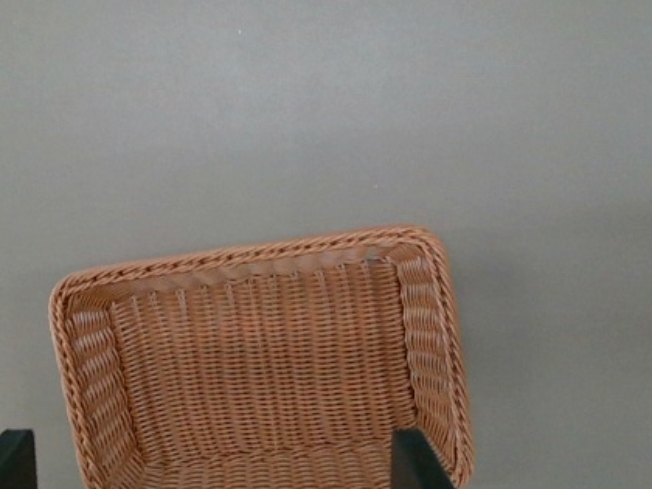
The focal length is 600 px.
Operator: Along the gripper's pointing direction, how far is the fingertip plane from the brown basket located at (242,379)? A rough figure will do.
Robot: About 16 inches, forward only.
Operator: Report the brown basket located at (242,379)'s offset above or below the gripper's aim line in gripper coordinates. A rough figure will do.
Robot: Shift 5 inches down.
